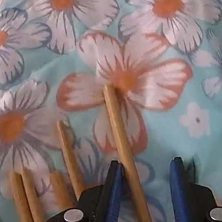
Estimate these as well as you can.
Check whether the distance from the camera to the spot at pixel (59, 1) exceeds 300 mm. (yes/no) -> no
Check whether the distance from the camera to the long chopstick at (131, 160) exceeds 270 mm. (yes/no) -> no
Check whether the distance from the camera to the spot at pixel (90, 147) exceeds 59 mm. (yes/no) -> yes
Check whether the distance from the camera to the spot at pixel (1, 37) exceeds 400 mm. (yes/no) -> no
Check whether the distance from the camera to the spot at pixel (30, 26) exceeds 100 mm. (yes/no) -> yes
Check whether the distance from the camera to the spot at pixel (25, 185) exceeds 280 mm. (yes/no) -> no
